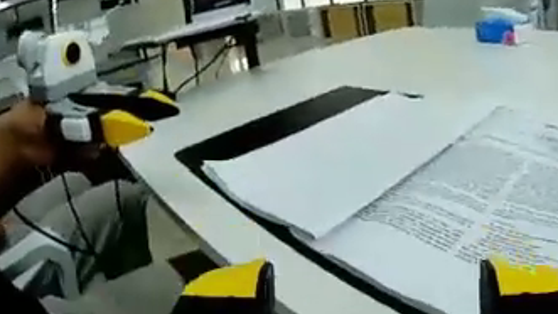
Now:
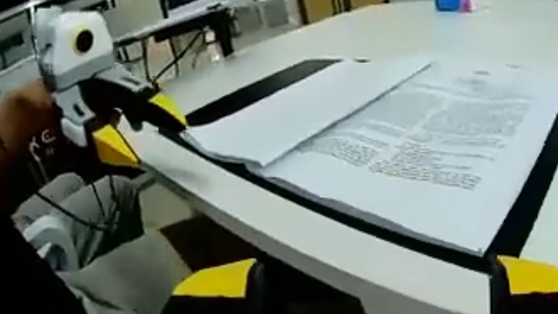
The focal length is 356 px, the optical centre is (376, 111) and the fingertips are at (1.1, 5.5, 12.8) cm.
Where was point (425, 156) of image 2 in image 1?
[521, 242]
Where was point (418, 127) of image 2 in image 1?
[502, 198]
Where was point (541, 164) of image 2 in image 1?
out of view
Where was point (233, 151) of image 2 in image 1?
[270, 204]
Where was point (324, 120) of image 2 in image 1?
[386, 179]
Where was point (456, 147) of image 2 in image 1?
[552, 231]
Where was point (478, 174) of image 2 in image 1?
out of view
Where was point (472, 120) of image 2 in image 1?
out of view
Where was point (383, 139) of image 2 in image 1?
[464, 213]
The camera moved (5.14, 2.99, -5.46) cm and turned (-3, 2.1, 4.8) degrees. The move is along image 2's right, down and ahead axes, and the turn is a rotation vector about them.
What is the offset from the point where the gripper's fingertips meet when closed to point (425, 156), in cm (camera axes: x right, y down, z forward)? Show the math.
Match in image 1: (521, 242)
Lens distortion: too large to triangulate
Depth ~ 25.6 cm
Right of the camera = (x - centre x) * depth / focal length = (425 - 376) * 25.6 / 356 = 3.5 cm
Down from the camera = (y - centre y) * depth / focal length = (156 - 111) * 25.6 / 356 = 3.2 cm
Offset = (right, down, depth) - fingertips = (3.5, 3.2, 25.6) - (1.1, 5.5, 12.8) = (2.4, -2.3, 12.8) cm
Between the fingers? no
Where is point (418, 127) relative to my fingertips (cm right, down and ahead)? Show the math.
Match in image 1: (502, 198)
Lens distortion: too large to triangulate
Depth ~ 30.3 cm
Right of the camera = (x - centre x) * depth / focal length = (418 - 376) * 30.3 / 356 = 3.6 cm
Down from the camera = (y - centre y) * depth / focal length = (127 - 111) * 30.3 / 356 = 1.4 cm
Offset = (right, down, depth) - fingertips = (3.6, 1.4, 30.3) - (1.1, 5.5, 12.8) = (2.5, -4.1, 17.5) cm
Between the fingers? no
